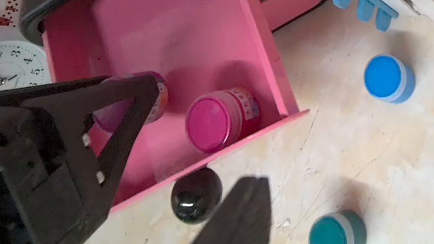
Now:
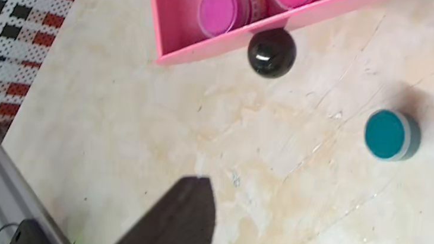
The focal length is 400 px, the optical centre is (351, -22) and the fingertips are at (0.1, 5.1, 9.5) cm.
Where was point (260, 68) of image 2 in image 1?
[185, 216]
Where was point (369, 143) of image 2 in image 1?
out of view
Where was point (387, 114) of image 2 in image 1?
[328, 220]
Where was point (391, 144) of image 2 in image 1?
out of view
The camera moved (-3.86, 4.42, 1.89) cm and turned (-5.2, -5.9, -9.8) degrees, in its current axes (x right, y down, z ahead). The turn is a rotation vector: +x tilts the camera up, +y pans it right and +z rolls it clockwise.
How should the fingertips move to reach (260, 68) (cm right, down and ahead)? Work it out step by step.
In image 1: (185, 216)
Lens distortion: small, but non-square pixels can throw off triangulation
Estimated depth ≈ 24.9 cm
Right of the camera ≈ -5.7 cm
Down from the camera ≈ 5.3 cm
Offset = (right, down, depth) - fingertips = (-5.7, 5.3, 24.9) - (0.1, 5.1, 9.5) = (-5.8, 0.2, 15.4) cm
If I closed now, would that point be between the fingertips? no
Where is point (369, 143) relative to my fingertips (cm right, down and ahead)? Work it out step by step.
In image 1: out of view, so can't triangulate
Estimated depth ≈ 29.2 cm
Right of the camera ≈ 1.3 cm
Down from the camera ≈ 11.3 cm
Offset = (right, down, depth) - fingertips = (1.3, 11.3, 29.2) - (0.1, 5.1, 9.5) = (1.2, 6.2, 19.7) cm
If I closed now, would that point be between the fingertips? no
